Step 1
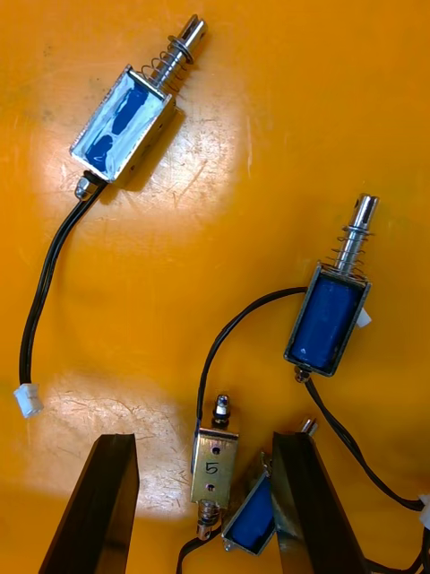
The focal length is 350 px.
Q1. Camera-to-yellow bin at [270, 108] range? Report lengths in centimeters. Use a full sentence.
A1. The yellow bin at [270, 108] lies at roughly 10.7cm from the camera.

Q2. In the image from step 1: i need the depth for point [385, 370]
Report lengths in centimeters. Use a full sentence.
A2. From the lens, point [385, 370] is about 11.7cm away.

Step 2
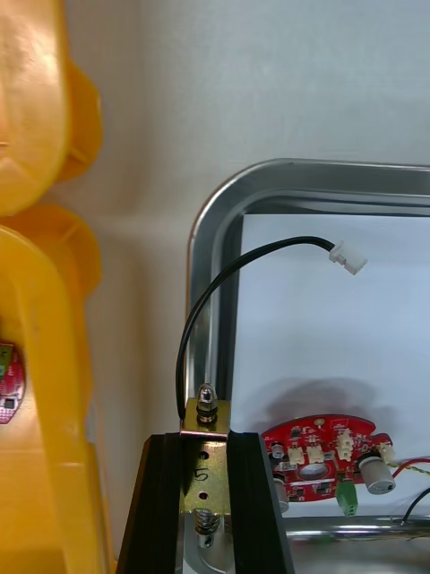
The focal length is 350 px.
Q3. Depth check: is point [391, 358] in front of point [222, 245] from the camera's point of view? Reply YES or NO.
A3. NO

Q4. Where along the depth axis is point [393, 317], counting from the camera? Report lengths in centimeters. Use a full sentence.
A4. The distance from the camera to point [393, 317] is 19.0cm.

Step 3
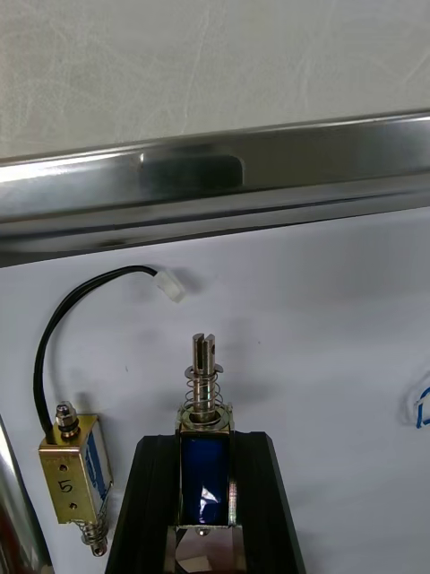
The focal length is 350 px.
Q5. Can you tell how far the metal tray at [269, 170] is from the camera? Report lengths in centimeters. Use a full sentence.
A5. The depth of the metal tray at [269, 170] is 7.1cm.

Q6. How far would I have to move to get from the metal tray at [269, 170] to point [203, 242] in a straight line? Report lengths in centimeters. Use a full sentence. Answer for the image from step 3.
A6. The estimated distance from point [203, 242] to the metal tray at [269, 170] is 3.7cm.

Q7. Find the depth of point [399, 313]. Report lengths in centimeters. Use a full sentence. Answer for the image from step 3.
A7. Point [399, 313] is at a depth of 11.2cm.

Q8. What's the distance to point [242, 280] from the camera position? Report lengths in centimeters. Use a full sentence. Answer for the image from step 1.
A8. Point [242, 280] lies at roughly 11.7cm from the camera.

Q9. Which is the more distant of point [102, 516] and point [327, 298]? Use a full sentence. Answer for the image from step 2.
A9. For point [102, 516] versus point [327, 298], the deeper object is point [327, 298].

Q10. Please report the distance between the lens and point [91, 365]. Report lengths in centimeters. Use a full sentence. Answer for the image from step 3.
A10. The z-distance from the camera to point [91, 365] is 11.1cm.

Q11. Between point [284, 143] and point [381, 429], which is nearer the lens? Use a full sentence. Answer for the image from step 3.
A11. Between point [284, 143] and point [381, 429], the nearer to the camera turns out to be point [284, 143].

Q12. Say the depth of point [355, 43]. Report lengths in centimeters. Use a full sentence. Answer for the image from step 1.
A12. The camera is separated from point [355, 43] by 10.1cm.

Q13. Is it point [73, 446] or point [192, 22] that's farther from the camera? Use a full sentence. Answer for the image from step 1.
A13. Comparing how far point [73, 446] and point [192, 22] are from the camera, the farther is point [73, 446].

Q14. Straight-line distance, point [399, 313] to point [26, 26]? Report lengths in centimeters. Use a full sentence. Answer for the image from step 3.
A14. Taking depth into account, point [399, 313] and point [26, 26] are 13.4cm apart.

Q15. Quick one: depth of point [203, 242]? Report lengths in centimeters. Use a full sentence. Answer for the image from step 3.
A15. Seen from the camera, point [203, 242] lies at a depth of 10.3cm.

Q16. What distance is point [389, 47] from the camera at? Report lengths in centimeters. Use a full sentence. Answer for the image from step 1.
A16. The depth at point [389, 47] is 10.0cm.

